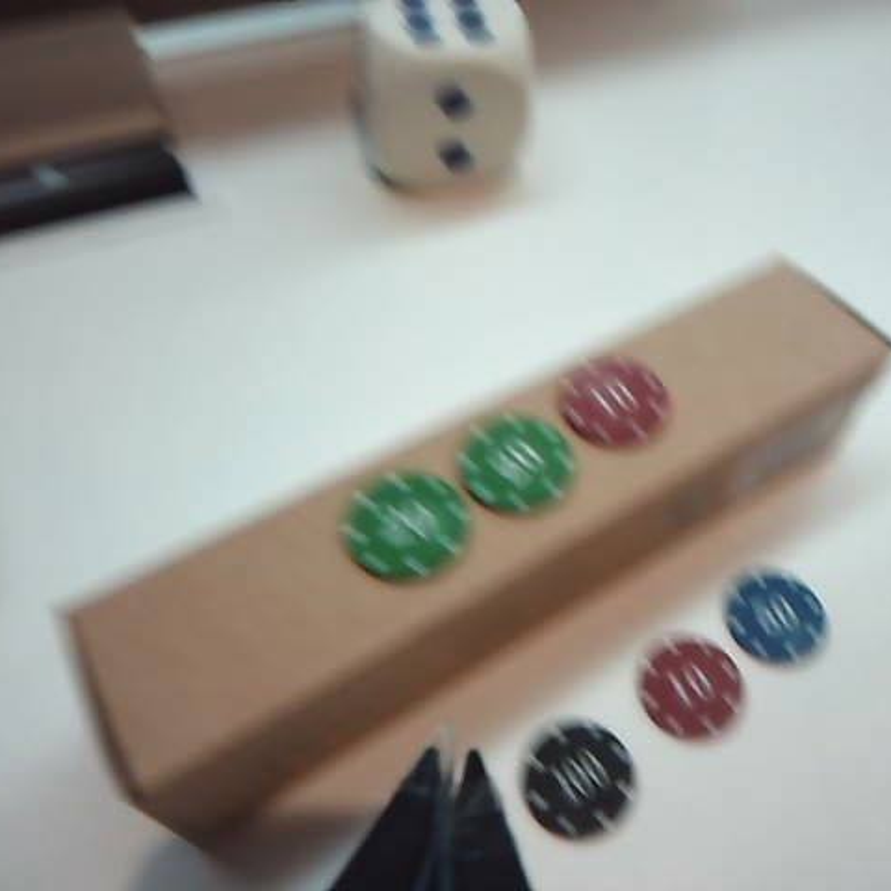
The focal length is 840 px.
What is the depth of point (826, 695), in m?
0.31
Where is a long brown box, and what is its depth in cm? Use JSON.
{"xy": [240, 663], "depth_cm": 23.6}
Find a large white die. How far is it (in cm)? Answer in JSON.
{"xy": [442, 64], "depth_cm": 40.2}
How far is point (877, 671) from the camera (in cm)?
31.6
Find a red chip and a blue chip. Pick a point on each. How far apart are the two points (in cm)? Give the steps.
Red chip: at (615, 400), depth: about 29.7 cm
Blue chip: at (776, 620), depth: about 32.5 cm
Difference across the image: about 10.6 cm
Depth difference = 32.5 - 29.7 = 2.8 cm
Straight-line distance = sqrt(difference across the image^2 + depth difference^2) = sqrt(10.6^2 + 2.8^2) = 11.0 cm
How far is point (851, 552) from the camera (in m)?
0.34
